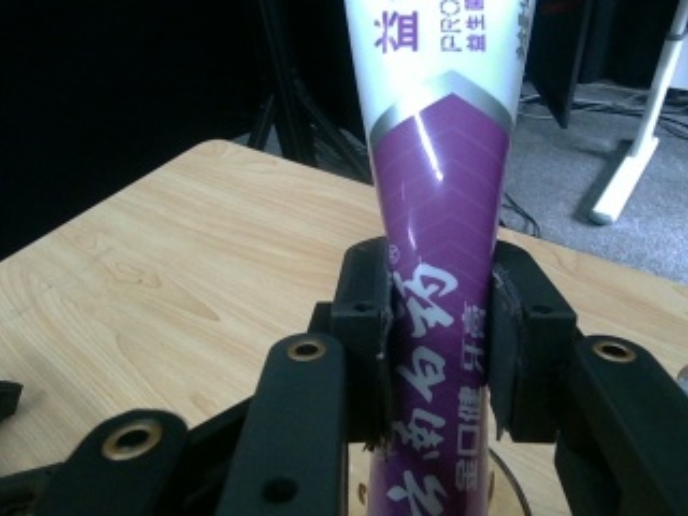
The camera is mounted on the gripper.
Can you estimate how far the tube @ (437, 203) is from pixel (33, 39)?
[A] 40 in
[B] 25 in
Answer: A
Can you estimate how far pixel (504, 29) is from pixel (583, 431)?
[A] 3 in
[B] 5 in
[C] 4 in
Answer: A
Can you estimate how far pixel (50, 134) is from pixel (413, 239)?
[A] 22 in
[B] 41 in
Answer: B
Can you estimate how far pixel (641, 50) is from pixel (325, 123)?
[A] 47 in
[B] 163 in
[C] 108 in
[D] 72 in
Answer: A
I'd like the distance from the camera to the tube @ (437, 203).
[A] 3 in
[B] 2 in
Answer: A
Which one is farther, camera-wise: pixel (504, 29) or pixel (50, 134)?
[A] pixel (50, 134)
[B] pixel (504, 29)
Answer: A
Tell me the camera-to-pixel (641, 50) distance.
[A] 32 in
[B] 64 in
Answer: B
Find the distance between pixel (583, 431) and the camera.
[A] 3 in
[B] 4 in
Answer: A
